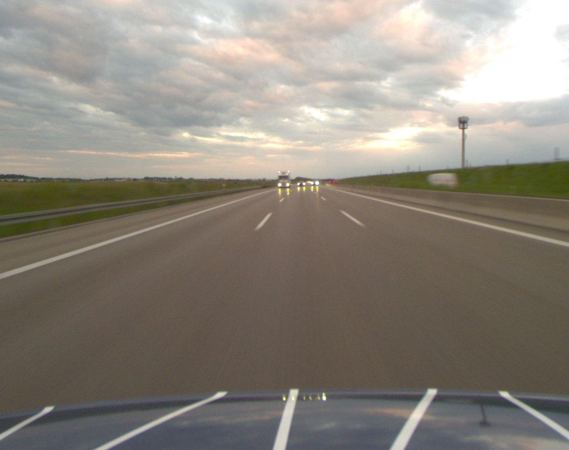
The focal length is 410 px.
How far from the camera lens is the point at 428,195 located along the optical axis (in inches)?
872

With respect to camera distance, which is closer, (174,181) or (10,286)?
(10,286)

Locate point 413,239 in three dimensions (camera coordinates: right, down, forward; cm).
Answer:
(353, 36, 1116)

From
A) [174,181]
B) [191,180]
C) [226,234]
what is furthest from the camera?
[191,180]

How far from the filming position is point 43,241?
42.7 feet

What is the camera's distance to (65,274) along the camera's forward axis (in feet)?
26.7

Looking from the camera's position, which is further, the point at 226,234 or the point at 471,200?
the point at 471,200

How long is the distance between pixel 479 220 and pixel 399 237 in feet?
16.6

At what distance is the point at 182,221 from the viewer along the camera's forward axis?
18.2 m

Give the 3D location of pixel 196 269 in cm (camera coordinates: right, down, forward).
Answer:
(-171, 83, 810)

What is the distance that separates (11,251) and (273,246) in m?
7.02

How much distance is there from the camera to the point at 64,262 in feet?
31.0

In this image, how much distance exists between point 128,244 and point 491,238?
9.91 m

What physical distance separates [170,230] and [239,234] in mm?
3260

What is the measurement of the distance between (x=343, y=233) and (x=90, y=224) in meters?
10.9

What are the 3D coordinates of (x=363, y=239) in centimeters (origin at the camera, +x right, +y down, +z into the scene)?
(218, 36, 1132)

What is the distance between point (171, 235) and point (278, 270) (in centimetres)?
689

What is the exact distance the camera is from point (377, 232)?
12.6 metres

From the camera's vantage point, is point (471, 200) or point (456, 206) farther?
point (456, 206)

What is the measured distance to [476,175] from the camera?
233 feet

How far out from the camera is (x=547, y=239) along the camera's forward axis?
1027cm

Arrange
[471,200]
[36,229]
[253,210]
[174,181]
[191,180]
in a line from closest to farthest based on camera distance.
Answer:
1. [36,229]
2. [471,200]
3. [253,210]
4. [174,181]
5. [191,180]

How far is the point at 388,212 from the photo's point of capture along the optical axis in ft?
64.8
